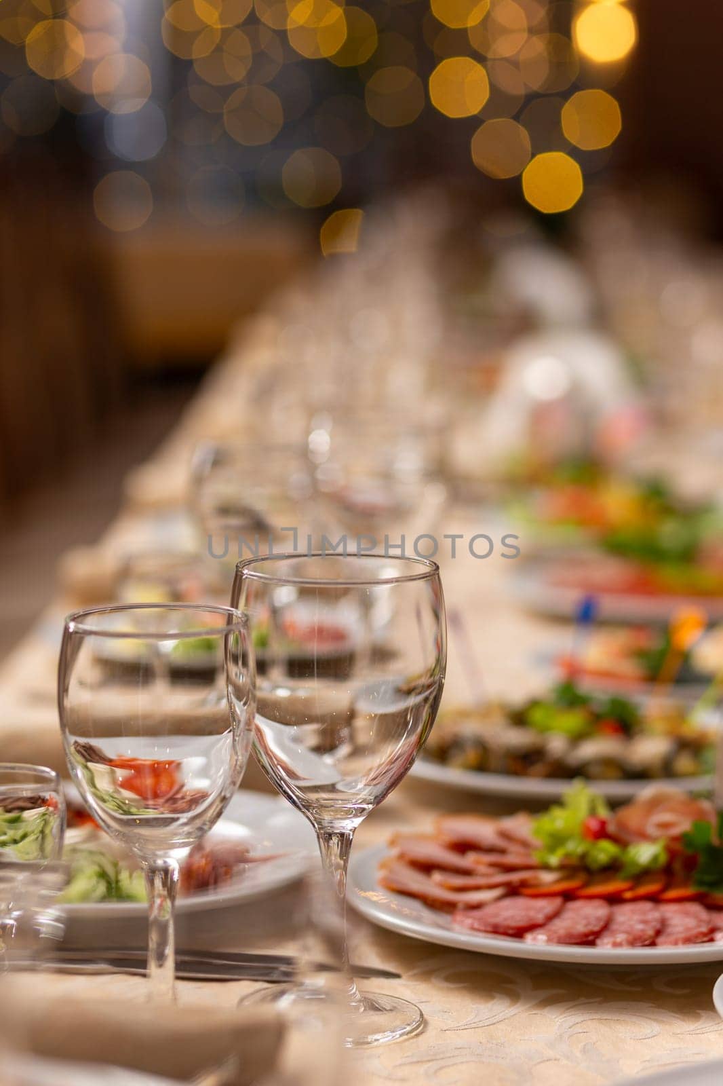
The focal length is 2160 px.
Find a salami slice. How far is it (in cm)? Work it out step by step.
Location: (511, 915)
Endpoints: (455, 923), (561, 907)
Apparent size = √((561 - 455)² + (923 - 907)²) = 107 px
Physical size ≈ 4.5 cm
Distance = focal length · physical size / apparent size = 2160 · 4.5 / 107 = 90.8 cm
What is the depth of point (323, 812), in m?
0.85
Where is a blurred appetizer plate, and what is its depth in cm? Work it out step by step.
Location: (544, 782)
Endpoints: (412, 774), (709, 791)
Apparent size = √((709 - 412)² + (791 - 774)²) = 297 px
Physical size ≈ 14.9 cm
Distance = focal length · physical size / apparent size = 2160 · 14.9 / 297 = 108.4 cm
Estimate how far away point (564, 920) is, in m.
0.91
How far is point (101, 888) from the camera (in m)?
0.91
